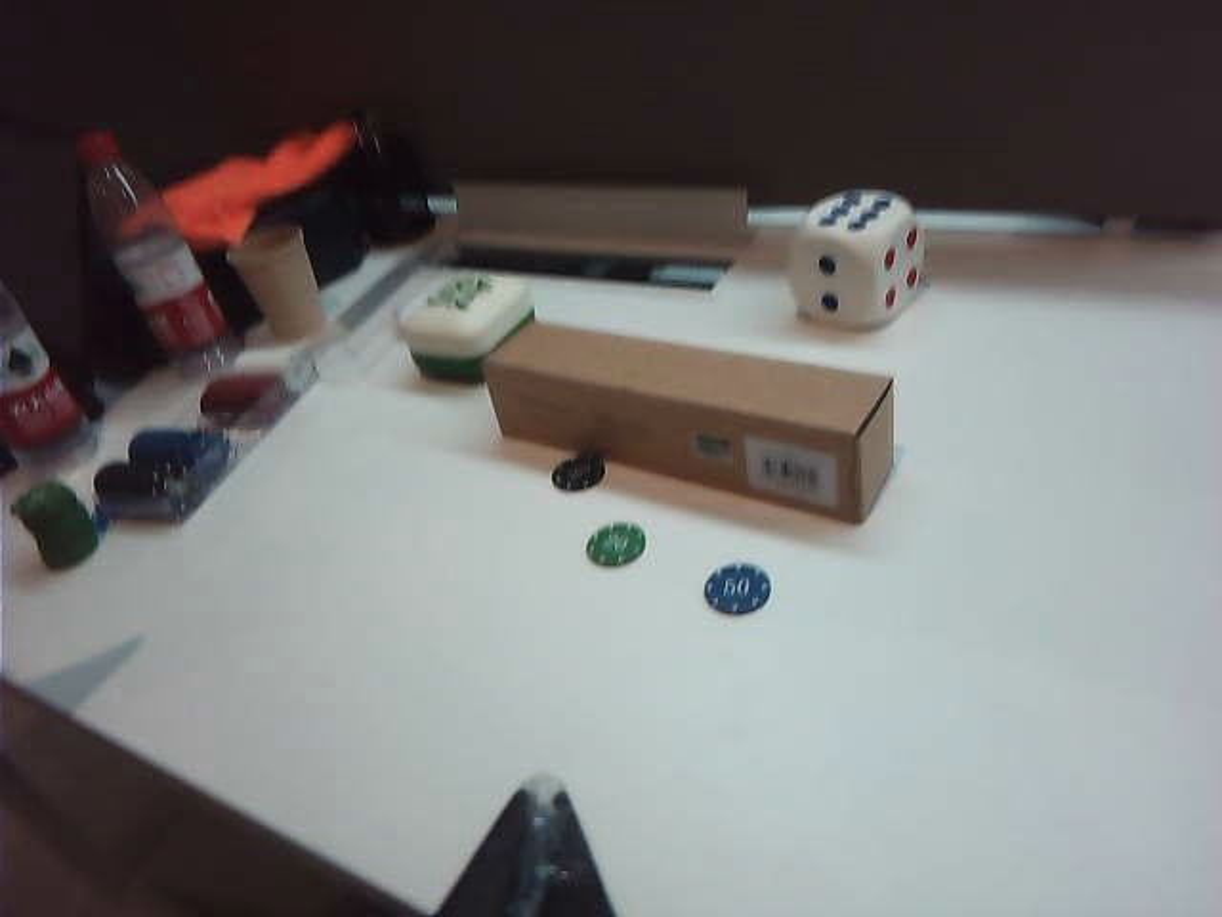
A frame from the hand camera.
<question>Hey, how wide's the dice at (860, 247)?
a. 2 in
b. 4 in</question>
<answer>b.</answer>
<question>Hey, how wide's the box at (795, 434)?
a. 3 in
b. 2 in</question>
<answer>a.</answer>
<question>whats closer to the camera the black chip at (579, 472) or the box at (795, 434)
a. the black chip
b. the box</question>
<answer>b.</answer>
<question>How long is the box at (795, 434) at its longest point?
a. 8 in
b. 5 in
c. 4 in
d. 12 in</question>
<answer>d.</answer>
